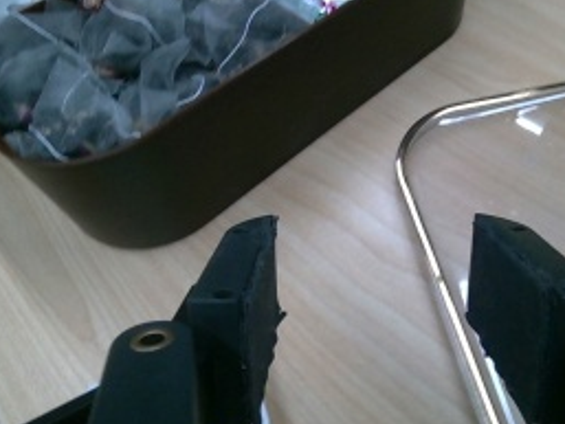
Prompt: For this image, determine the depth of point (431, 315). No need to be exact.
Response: Approximately 0.18 m

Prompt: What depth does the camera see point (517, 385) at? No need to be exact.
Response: Approximately 0.08 m

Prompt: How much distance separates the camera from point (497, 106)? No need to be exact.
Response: Approximately 0.23 m

